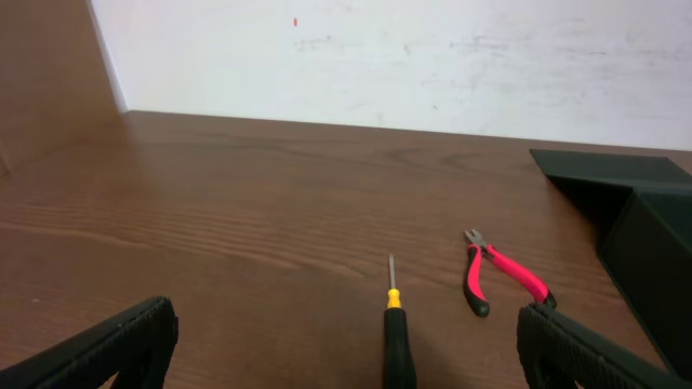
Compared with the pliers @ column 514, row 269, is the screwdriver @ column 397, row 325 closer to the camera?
Yes.

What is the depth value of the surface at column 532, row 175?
48.5 cm.

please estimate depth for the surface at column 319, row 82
60.4 cm.

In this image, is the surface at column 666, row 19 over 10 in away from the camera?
Yes.

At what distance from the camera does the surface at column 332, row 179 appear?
47.9 cm.

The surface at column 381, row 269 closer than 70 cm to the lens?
Yes.

